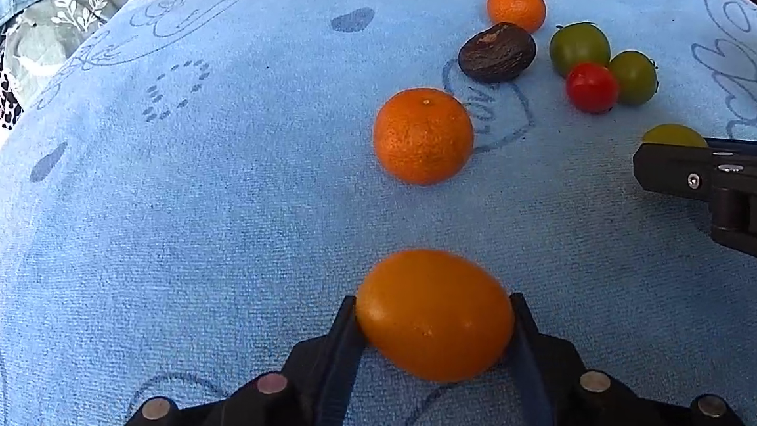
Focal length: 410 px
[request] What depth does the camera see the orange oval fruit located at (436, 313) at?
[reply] 9.8 centimetres
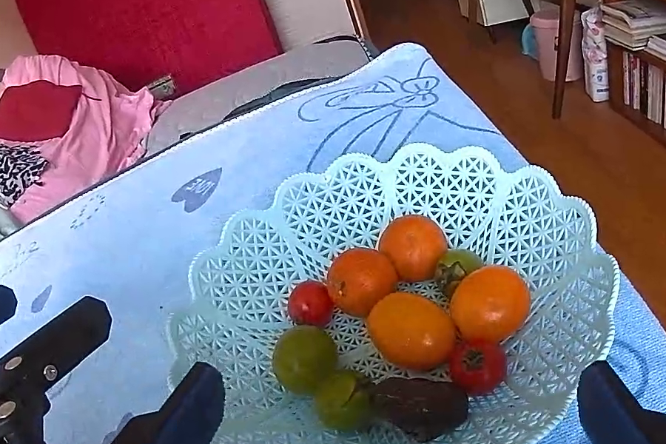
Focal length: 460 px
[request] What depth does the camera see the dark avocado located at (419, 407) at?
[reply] 17.6 centimetres
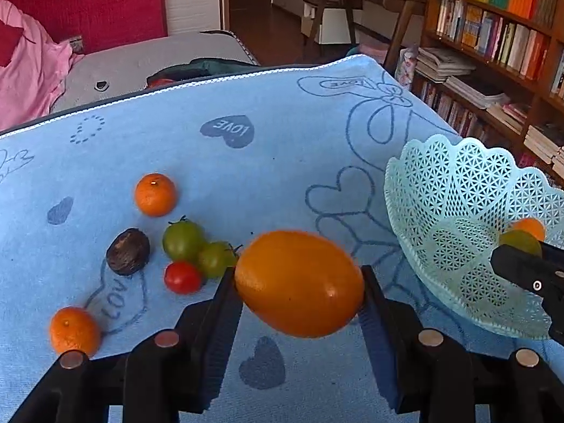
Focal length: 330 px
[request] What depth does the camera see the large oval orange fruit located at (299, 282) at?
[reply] 10.0 centimetres
